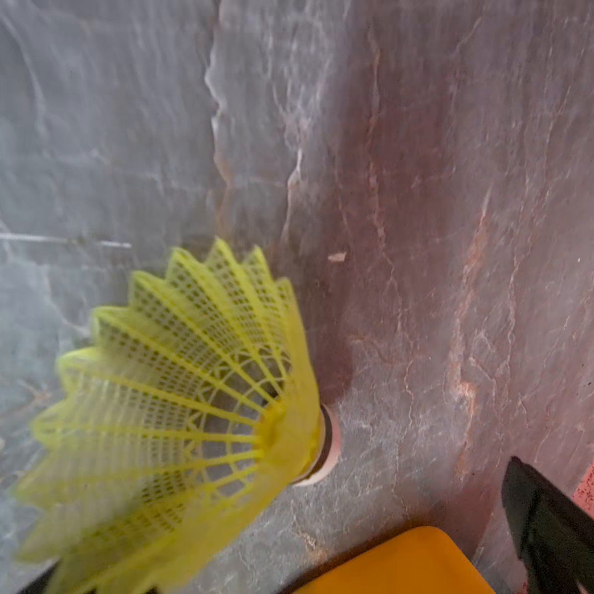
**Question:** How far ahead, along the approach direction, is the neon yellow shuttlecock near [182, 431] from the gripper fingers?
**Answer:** 0.012m

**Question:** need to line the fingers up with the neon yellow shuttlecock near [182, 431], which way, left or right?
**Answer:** left

